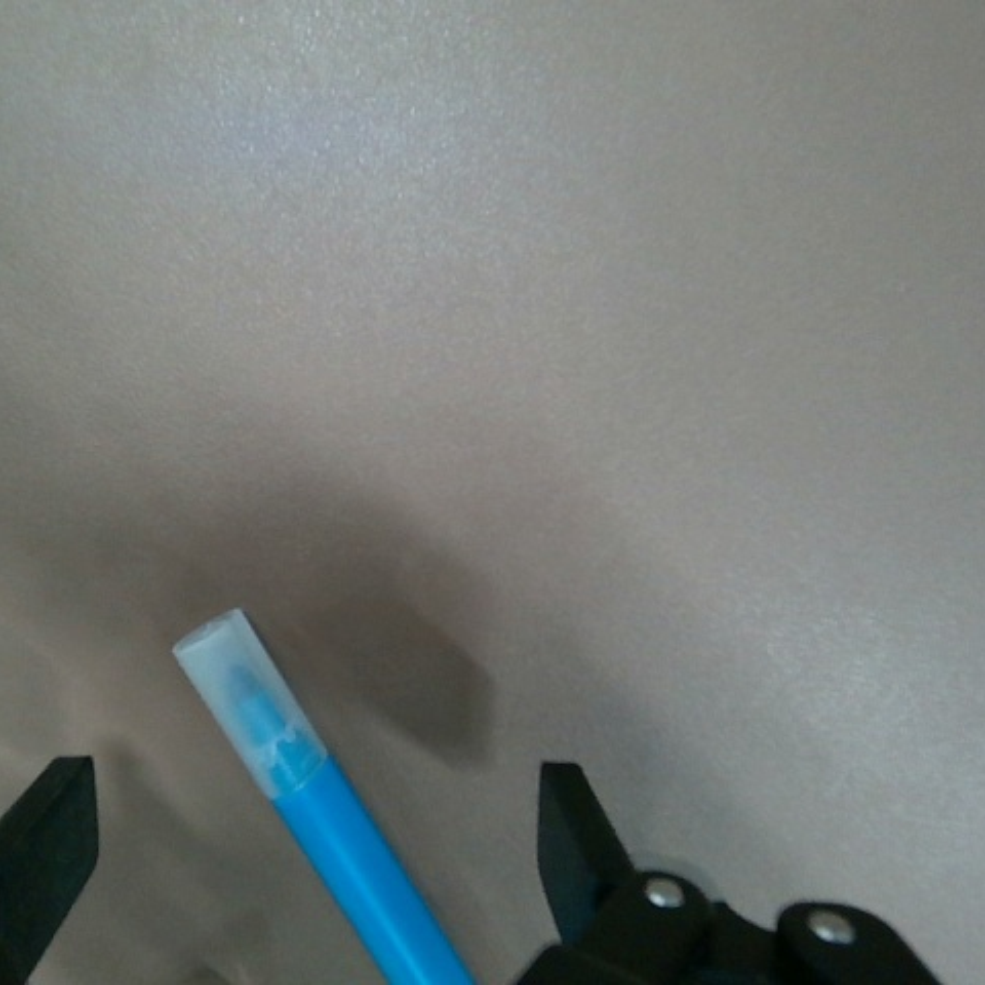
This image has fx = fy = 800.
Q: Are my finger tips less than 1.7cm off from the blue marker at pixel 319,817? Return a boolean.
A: True
